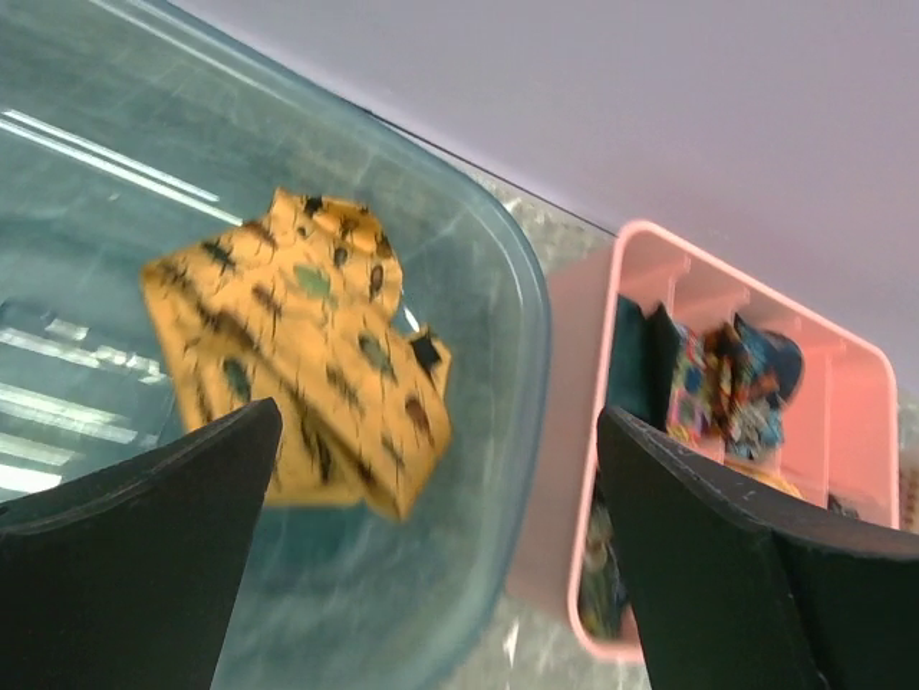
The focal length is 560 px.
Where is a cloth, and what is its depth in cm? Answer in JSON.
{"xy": [276, 309], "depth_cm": 24.2}
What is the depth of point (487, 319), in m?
0.365
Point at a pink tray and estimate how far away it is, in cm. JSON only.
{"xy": [840, 417], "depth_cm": 45.9}
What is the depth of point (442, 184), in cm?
36.3
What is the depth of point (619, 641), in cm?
28.0
